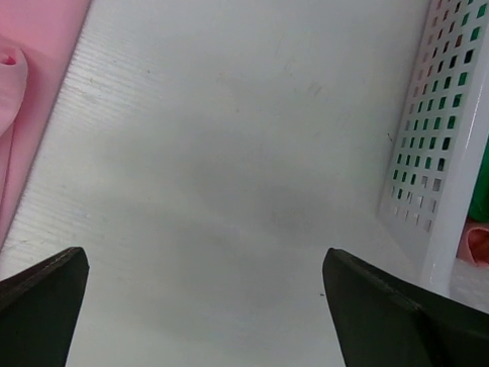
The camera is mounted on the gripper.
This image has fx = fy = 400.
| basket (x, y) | (450, 111) |
